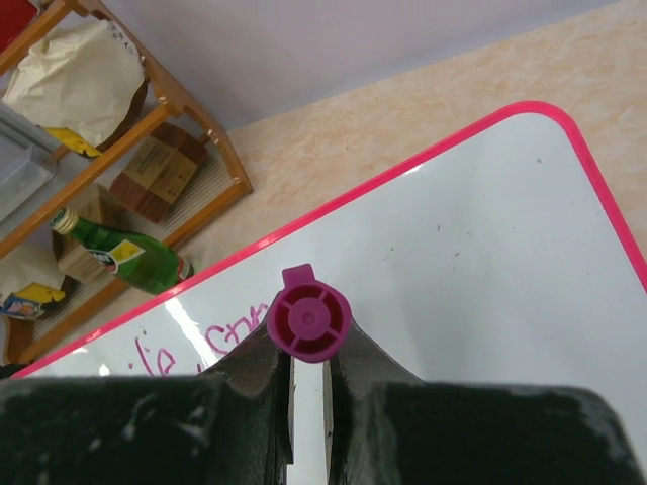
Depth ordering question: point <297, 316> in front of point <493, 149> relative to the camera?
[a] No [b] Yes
[b] Yes
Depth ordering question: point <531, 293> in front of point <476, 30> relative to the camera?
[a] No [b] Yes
[b] Yes
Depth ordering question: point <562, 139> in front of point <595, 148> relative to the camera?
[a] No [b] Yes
[b] Yes
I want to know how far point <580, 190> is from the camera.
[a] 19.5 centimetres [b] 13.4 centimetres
[a] 19.5 centimetres
